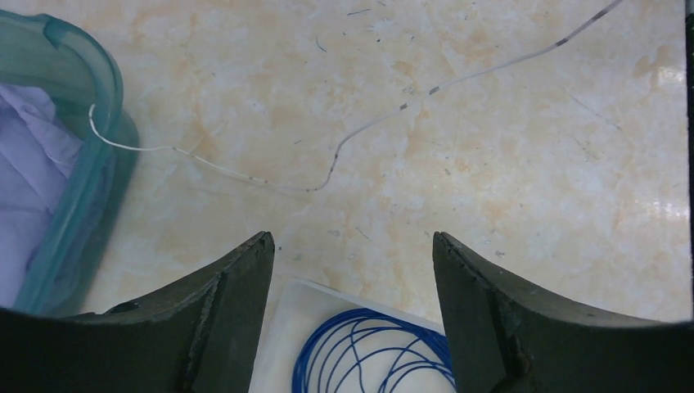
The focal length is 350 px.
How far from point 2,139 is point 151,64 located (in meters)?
0.139

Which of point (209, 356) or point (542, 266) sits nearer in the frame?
point (209, 356)

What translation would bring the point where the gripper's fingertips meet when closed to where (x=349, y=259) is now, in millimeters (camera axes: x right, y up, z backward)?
(-3, -35, -156)

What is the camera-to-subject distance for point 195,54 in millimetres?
350

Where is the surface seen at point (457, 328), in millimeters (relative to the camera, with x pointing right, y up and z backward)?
(34, -43, -114)

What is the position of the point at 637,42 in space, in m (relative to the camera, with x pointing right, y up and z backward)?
(0.289, 0.156, -0.355)

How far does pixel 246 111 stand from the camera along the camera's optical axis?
336mm

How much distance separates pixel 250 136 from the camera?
0.330 metres

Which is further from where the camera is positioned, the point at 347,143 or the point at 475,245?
the point at 347,143

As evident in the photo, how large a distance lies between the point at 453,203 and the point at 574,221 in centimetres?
10.9

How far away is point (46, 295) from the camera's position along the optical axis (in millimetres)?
227

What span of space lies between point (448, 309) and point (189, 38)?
0.363m

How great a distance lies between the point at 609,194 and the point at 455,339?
29.0 cm

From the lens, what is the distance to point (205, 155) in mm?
326

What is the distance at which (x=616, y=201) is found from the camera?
1.042 feet

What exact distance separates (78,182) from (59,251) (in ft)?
0.154

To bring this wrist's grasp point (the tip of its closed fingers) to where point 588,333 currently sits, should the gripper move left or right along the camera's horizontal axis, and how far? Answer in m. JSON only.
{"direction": "right", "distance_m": 0.035}

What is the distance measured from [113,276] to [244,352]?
0.835 feet

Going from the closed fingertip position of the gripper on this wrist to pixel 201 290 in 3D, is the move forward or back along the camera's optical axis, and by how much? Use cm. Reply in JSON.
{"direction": "back", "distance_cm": 6.2}

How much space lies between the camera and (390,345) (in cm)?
28.5

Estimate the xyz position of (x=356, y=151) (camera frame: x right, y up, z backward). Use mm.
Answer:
(3, 41, -327)

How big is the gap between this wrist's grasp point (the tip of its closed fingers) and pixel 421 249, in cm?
17.1

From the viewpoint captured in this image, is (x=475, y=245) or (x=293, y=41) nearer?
(x=475, y=245)

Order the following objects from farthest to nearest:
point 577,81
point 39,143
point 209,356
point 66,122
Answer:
point 577,81 > point 66,122 > point 39,143 > point 209,356

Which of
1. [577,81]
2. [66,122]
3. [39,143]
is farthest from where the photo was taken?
[577,81]

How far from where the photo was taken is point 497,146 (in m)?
0.329

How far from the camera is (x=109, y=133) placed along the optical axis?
245mm
